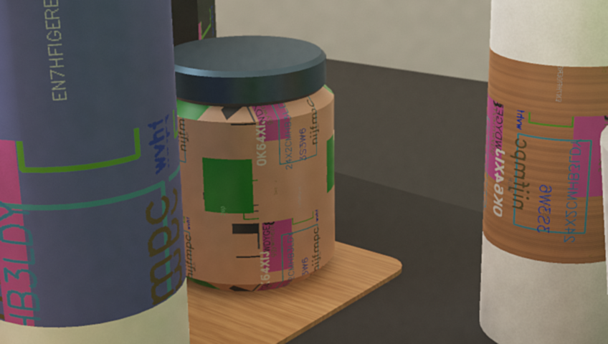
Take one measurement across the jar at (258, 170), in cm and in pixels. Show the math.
Actual size ≈ 11.5 cm
Endpoints: (251, 36), (265, 289)
Apparent size = sqrt((265 - 251)^2 + (289 - 36)^2) = 253 px
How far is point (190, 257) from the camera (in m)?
0.483
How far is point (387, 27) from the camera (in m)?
3.716
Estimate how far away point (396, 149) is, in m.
2.919
